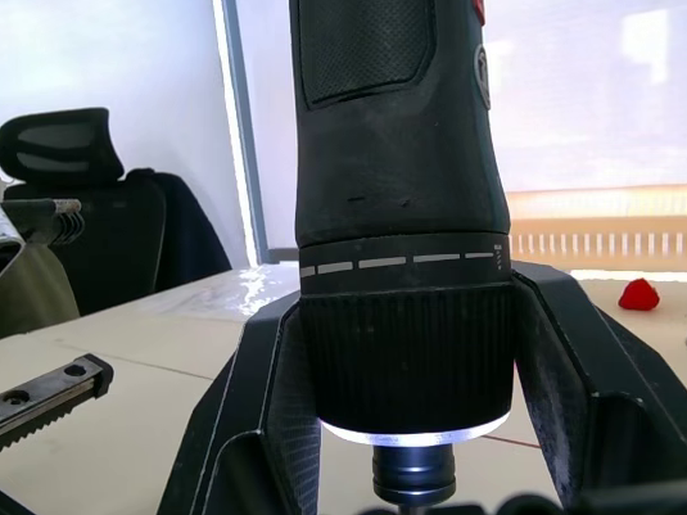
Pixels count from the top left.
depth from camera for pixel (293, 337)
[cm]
about 8 centimeters
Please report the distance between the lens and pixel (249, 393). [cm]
about 7 centimeters
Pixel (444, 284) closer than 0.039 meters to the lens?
no
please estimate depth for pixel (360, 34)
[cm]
about 8 centimeters
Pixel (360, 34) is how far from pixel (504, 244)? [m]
about 0.04 meters
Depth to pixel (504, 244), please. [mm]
about 83 millimeters
